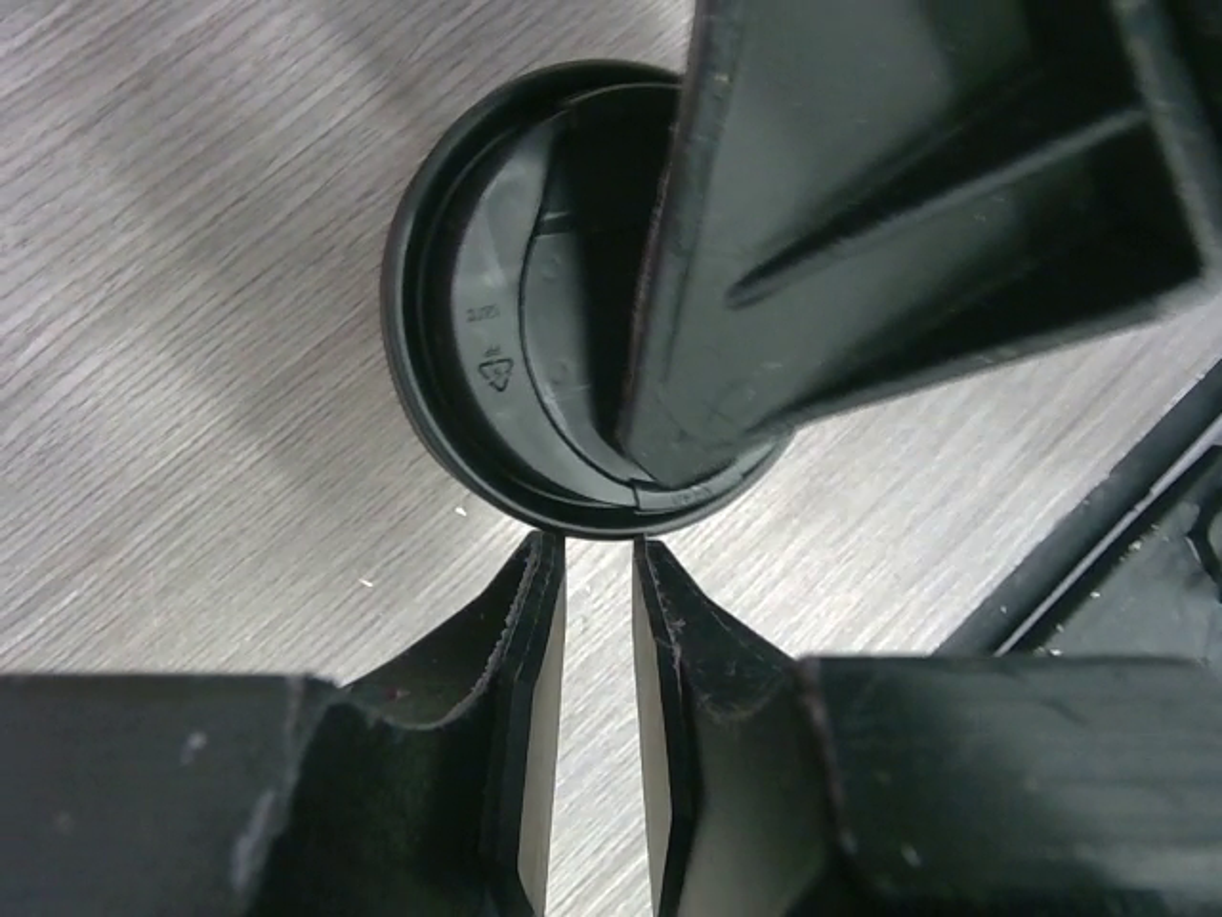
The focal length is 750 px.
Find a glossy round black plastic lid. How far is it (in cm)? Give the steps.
Location: (520, 230)
Opposite edges: (495, 94), (626, 536)
Size in pixels = sqrt((626 - 495)^2 + (536 - 94)^2) = 461 px
Actual size: about 8.0 cm
Distance from the camera = focal length * actual size / size in pixels = 750 * 8.0 / 461 = 13.0 cm
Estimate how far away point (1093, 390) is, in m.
0.31
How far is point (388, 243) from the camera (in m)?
0.13
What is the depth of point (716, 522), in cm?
25.9
